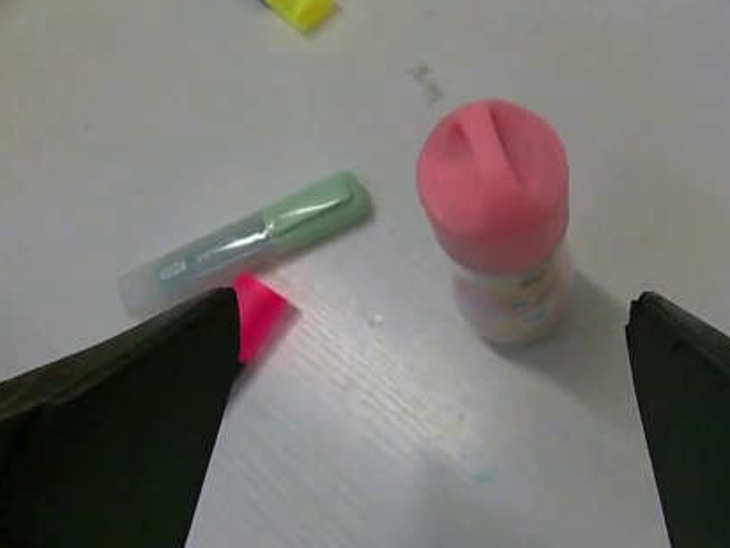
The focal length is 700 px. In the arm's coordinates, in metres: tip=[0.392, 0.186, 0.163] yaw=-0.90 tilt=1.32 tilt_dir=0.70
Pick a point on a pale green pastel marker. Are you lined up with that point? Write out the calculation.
Pale green pastel marker: at (333, 204)
Going straight down, the gripper lands at: (487, 420)
Gap right in the picture ≈ -0.067 m
Gap up in the picture ≈ 0.093 m
Picture right, in the arm's axes = (cos(yaw), sin(yaw)) = (cos(-0.90), sin(-0.90)) = (0.622, -0.783)
Picture up, in the arm's axes = (-sin(yaw), cos(yaw)) = (0.783, 0.622)
Move = gap right * picture right + gap up * picture up = -0.067 * (0.622, -0.783) + 0.093 * (0.783, 0.622) = (0.031, 0.110) m
Target = tip + move = (0.392, 0.186) + (0.031, 0.110) = (0.423, 0.296) m
Distance to move = sqrt(0.031^2 + 0.110^2) = 0.114 m
Lined up (within 0.02 m)? 0.114 >= 0.02, so no
